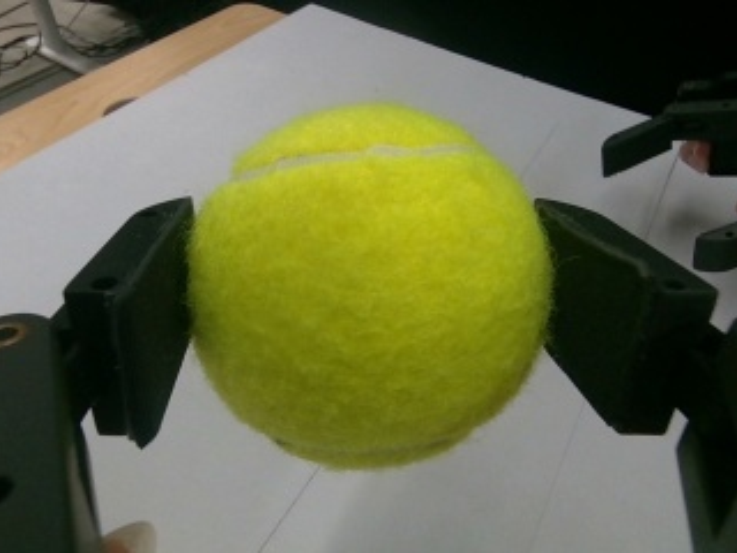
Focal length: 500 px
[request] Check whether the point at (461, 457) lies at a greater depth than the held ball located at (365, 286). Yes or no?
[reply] yes
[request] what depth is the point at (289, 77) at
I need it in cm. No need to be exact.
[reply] 45 centimeters
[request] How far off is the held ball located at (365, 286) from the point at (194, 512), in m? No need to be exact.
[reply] 0.18 meters
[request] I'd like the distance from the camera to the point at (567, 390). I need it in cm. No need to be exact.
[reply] 27 centimeters
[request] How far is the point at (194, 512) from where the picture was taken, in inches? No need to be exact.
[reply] 8 inches
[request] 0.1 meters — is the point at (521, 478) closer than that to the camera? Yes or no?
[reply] no
